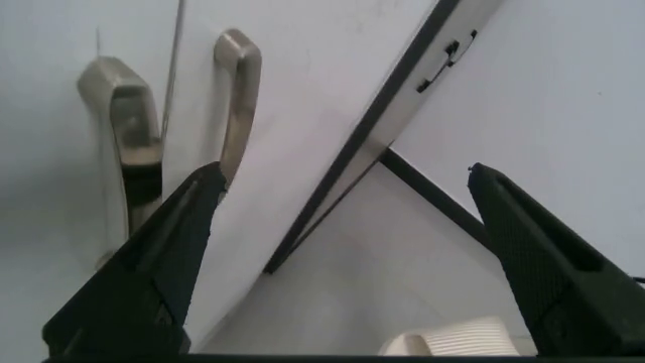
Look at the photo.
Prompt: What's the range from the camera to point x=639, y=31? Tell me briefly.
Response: 27.3 inches, roughly.

